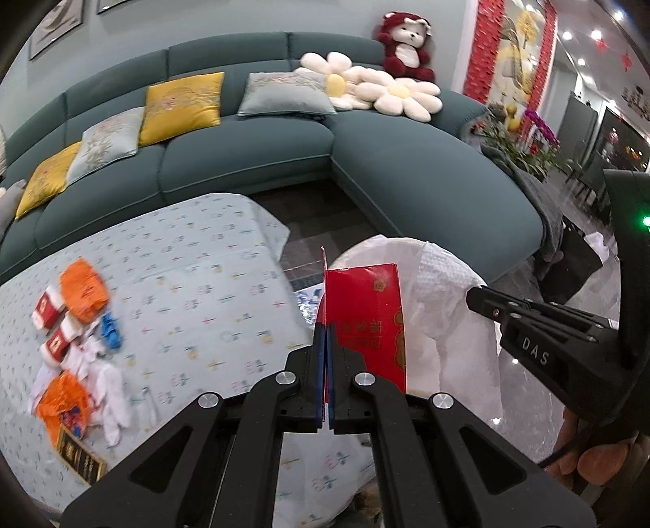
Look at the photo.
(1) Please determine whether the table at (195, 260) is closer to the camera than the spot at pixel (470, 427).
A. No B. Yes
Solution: A
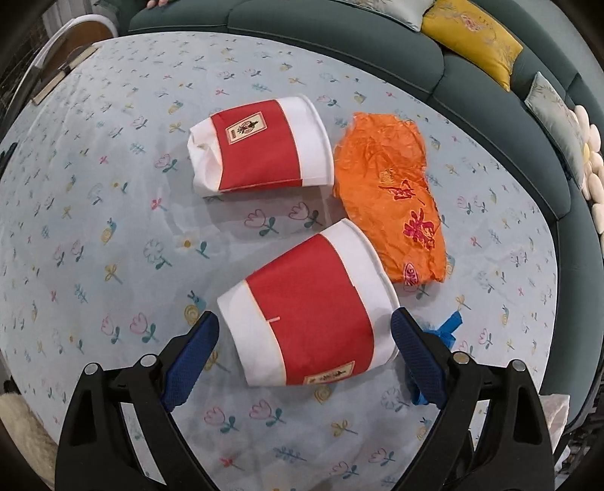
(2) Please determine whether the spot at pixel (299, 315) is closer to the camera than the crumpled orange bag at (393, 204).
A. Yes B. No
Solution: A
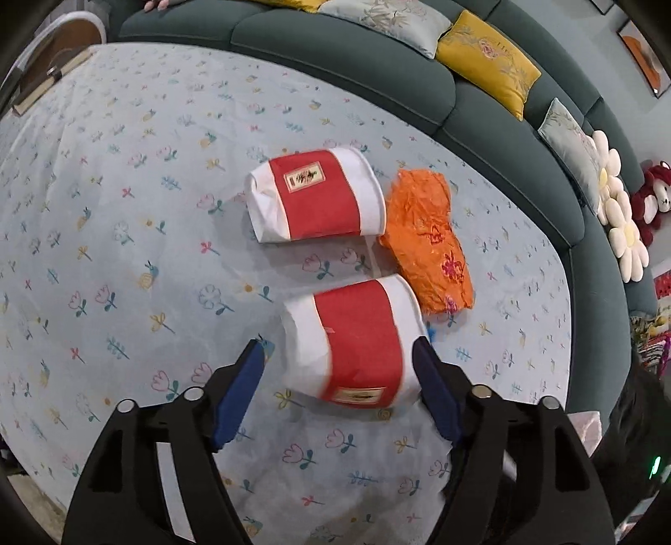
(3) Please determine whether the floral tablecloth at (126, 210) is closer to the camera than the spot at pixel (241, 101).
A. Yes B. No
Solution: A
